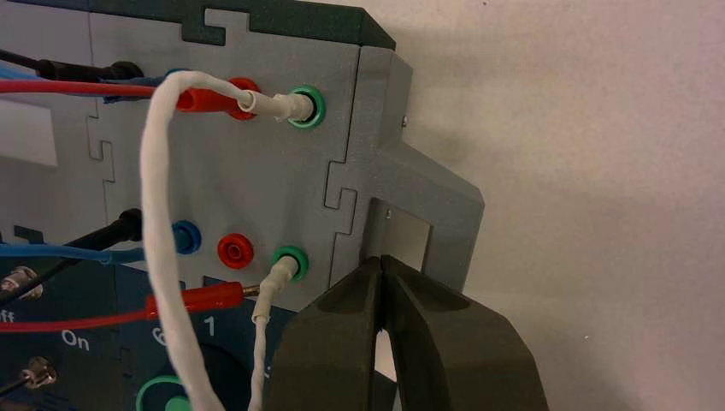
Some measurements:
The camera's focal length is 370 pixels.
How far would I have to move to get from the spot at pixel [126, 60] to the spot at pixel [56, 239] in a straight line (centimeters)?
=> Close to 9.3cm.
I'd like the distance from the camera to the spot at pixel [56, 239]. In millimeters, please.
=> 163mm from the camera.
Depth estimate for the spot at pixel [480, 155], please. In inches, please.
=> That's 7.1in.
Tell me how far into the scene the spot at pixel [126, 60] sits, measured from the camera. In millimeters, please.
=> Roughly 129mm from the viewpoint.
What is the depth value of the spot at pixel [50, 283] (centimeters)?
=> 17.2cm or so.
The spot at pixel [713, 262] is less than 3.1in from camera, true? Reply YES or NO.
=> NO
